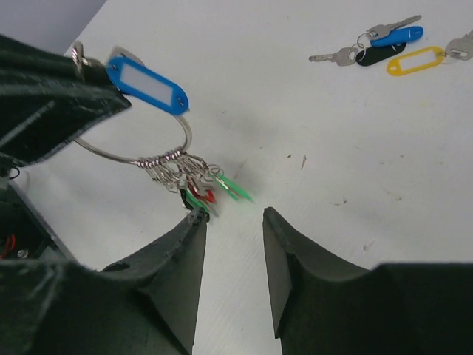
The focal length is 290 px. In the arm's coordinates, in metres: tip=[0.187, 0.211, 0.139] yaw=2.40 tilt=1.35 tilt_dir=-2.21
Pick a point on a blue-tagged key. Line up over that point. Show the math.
Blue-tagged key: at (134, 79)
Where the gripper would land: (293, 255)
Error right in the picture: about -0.037 m
Error up in the picture: about 0.064 m
Picture right, in the arm's axes = (cos(yaw), sin(yaw)) = (cos(2.40), sin(2.40)) = (-0.737, 0.675)
Picture up, in the arm's axes = (-sin(yaw), cos(yaw)) = (-0.675, -0.737)
Move = error right * picture right + error up * picture up = -0.037 * (-0.737, 0.675) + 0.064 * (-0.675, -0.737) = (-0.016, -0.072) m
Goal = tip + move = (0.187, 0.211) + (-0.016, -0.072) = (0.171, 0.139) m
Length of the move = sqrt((-0.016)^2 + (-0.072)^2) = 0.074 m
Lined up to begin with (within 0.02 m)? 0.074 >= 0.02, so no
